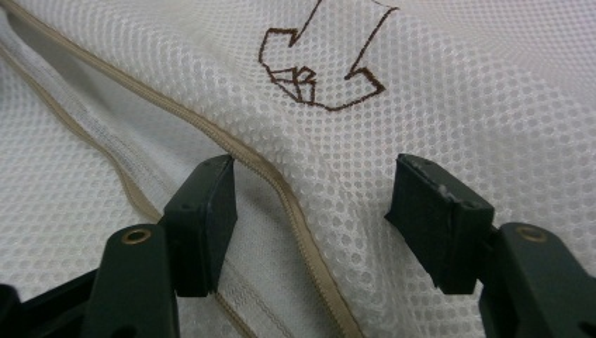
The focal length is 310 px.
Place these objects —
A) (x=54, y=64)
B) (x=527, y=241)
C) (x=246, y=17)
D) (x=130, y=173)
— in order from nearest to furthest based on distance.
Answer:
(x=527, y=241) → (x=130, y=173) → (x=54, y=64) → (x=246, y=17)

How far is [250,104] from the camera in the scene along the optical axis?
0.318ft

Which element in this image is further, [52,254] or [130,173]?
[130,173]

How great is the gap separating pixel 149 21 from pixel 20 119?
0.10 meters

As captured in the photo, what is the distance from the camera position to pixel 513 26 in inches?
6.84

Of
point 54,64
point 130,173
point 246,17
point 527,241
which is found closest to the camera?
point 527,241

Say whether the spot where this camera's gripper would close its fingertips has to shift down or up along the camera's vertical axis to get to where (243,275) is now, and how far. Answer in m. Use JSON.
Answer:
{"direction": "down", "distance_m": 0.028}

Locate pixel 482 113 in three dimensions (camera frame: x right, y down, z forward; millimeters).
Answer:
(67, -20, 109)

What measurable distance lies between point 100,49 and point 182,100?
0.05m

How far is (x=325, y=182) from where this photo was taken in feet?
0.30

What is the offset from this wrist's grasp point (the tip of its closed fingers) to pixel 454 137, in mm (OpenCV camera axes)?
(51, -18, 3)

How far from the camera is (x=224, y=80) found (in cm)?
9.9

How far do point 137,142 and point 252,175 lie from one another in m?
0.06

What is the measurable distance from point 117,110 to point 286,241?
0.340 ft

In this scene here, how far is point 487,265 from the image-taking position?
0.07m

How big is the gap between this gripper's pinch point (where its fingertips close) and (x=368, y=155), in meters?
0.03

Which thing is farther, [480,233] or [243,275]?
[243,275]

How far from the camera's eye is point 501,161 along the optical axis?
0.10 metres

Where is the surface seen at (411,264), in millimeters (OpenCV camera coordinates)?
(36, 30, 97)

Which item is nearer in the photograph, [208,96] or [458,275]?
[458,275]

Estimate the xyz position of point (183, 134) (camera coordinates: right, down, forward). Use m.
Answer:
(-0.048, -0.014, 0.127)

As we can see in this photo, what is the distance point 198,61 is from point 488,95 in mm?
102

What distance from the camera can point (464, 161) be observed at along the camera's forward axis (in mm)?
111

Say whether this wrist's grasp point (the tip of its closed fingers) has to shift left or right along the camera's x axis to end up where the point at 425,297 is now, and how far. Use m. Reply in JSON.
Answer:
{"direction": "right", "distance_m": 0.030}

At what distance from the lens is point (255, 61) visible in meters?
0.17

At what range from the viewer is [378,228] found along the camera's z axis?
10.4 centimetres

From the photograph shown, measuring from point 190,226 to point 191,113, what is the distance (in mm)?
52
